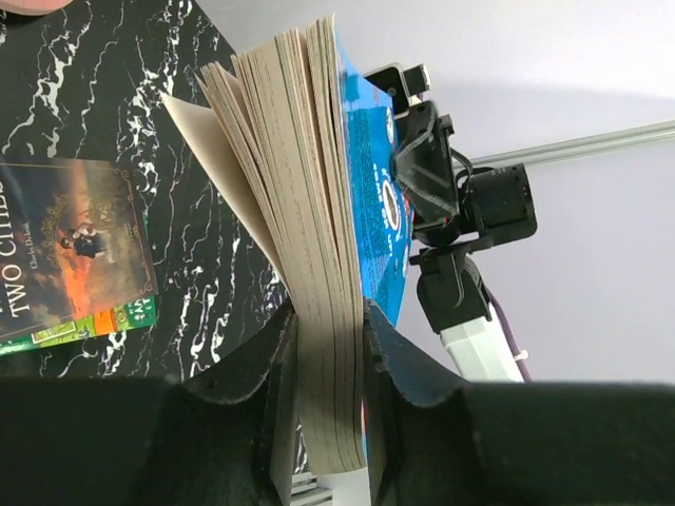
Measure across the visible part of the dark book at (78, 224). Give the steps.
Physical span ~ 14.7 cm
Endpoints: (78, 160), (78, 318)
Span in pixels = 318 - 160 = 158 px
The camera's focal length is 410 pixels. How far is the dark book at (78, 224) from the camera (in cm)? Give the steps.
Distance from the camera = focal length * physical span / span in pixels = 410 * 14.7 / 158 = 38.1 cm
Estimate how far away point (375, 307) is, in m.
0.137
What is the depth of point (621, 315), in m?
0.787
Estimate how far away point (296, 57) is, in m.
0.108
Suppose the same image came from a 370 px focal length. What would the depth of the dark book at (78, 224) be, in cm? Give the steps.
Distance from the camera = focal length * physical span / span in pixels = 370 * 14.7 / 158 = 34.4 cm
